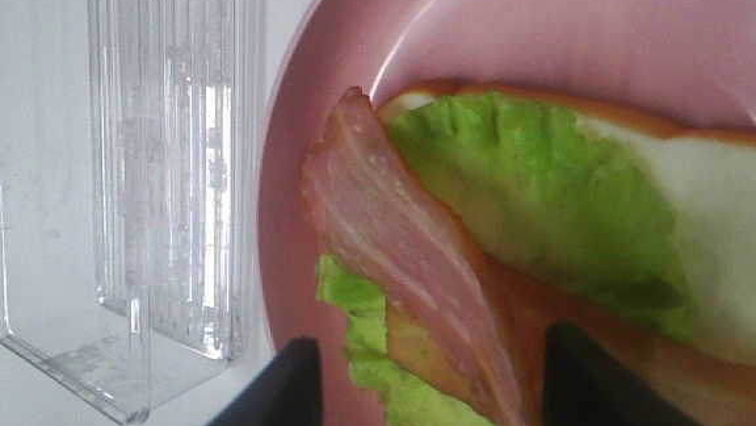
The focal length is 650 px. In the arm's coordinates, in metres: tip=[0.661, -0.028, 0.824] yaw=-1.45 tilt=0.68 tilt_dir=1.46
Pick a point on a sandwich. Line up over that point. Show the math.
Sandwich: pixel (482, 213)
Going straight down, the gripper lands at: (540, 306)
Error right in the picture ~ -0.023 m
Error up in the picture ~ 0.018 m
Picture right, in the arm's axes = (cos(yaw), sin(yaw)) = (cos(-1.45), sin(-1.45)) = (0.121, -0.993)
Picture up, in the arm's axes = (-sin(yaw), cos(yaw)) = (0.993, 0.121)
Move = error right * picture right + error up * picture up = -0.023 * (0.121, -0.993) + 0.018 * (0.993, 0.121) = (0.015, 0.025) m
Goal = tip + move = (0.661, -0.028) + (0.015, 0.025) = (0.676, -0.003) m
Distance to move = sqrt(0.015**2 + 0.025**2) = 0.029 m
Lined up already (within 0.02 m)? 0.029 >= 0.02, so no
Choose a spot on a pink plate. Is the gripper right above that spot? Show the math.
Pink plate: pixel (696, 21)
Going straight down, the gripper lands at: (540, 306)
Error right in the picture ~ 0.019 m
Error up in the picture ~ 0.067 m
Picture right, in the arm's axes = (cos(yaw), sin(yaw)) = (cos(-1.45), sin(-1.45)) = (0.121, -0.993)
Picture up, in the arm's axes = (-sin(yaw), cos(yaw)) = (0.993, 0.121)
Move = error right * picture right + error up * picture up = 0.019 * (0.121, -0.993) + 0.067 * (0.993, 0.121) = (0.069, -0.011) m
Goal = tip + move = (0.661, -0.028) + (0.069, -0.011) = (0.730, -0.039) m
Distance to move = sqrt(0.069**2 + (-0.011)**2) = 0.070 m
Lined up (within 0.02 m)? 0.070 >= 0.02, so no
